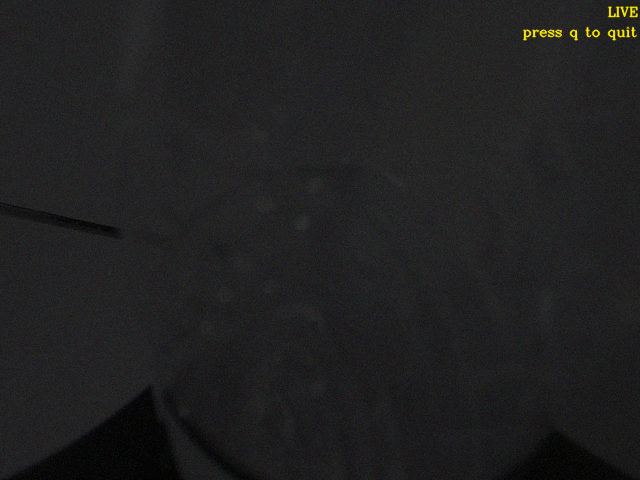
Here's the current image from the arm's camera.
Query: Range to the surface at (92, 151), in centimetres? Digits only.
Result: 34.3
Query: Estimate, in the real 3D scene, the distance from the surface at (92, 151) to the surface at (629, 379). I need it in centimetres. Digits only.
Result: 33.4
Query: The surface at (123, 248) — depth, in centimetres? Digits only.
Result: 35.2
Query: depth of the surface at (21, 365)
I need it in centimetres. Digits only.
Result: 34.7
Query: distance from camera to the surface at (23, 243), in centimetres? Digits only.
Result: 34.0
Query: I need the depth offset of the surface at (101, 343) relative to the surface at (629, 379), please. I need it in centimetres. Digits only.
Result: 17.1
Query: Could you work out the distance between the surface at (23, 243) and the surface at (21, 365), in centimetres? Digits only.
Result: 8.6
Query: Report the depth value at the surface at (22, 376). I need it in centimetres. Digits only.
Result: 34.8
